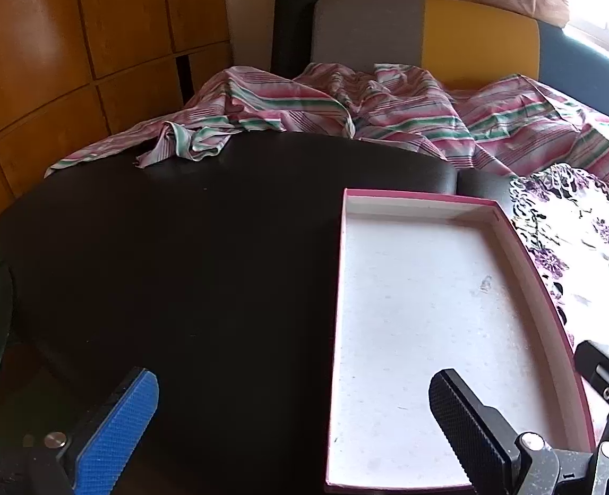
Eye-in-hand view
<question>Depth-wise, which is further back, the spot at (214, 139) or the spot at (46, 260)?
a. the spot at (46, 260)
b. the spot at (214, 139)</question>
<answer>b. the spot at (214, 139)</answer>
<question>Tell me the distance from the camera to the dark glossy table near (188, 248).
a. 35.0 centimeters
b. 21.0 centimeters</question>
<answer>a. 35.0 centimeters</answer>
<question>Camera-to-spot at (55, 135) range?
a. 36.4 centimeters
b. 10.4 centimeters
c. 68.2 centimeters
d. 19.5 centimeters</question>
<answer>c. 68.2 centimeters</answer>
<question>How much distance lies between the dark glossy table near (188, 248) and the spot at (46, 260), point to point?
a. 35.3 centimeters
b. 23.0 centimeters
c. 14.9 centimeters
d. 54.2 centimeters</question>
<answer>b. 23.0 centimeters</answer>
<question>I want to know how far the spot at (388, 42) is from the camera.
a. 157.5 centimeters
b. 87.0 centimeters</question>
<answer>b. 87.0 centimeters</answer>
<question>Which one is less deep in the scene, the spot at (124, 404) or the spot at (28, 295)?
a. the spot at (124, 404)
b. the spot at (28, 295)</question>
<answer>a. the spot at (124, 404)</answer>
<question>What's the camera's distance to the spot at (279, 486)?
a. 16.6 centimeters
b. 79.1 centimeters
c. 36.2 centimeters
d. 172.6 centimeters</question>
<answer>a. 16.6 centimeters</answer>
